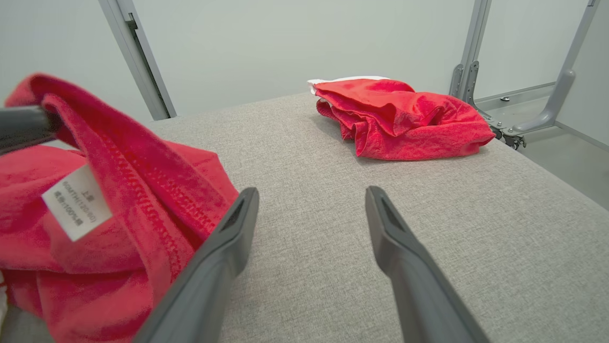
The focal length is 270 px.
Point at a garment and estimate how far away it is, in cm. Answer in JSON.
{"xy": [406, 124], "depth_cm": 26.4}
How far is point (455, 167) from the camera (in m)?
0.273
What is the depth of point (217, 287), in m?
0.069
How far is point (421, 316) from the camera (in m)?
0.061
